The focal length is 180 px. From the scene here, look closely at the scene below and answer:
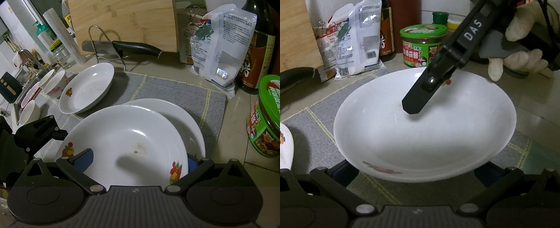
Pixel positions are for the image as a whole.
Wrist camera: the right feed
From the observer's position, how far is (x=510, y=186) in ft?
0.24

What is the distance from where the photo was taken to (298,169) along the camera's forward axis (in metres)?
0.18

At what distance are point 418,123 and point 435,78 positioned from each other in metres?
0.06

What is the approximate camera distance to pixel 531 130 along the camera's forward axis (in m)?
0.22

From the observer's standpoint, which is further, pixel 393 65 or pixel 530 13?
pixel 393 65

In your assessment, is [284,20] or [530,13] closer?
[530,13]

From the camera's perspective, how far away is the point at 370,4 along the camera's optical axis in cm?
29.6

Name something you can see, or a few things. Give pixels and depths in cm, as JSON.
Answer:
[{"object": "top plate", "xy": [423, 126], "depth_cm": 17.8}]

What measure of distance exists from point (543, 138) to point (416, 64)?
0.28 m

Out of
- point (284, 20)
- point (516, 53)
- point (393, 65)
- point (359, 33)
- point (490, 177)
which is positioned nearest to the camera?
point (490, 177)

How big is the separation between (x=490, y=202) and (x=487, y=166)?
0.05m

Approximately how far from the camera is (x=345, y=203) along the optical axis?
6.2 centimetres

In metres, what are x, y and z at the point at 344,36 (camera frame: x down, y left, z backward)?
(-0.153, 0.150, -0.305)

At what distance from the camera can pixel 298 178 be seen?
0.08 meters

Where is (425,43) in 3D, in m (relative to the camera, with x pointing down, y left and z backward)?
(-0.136, -0.010, -0.326)

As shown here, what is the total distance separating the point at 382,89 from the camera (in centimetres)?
21.2

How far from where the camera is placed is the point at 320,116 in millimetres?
252
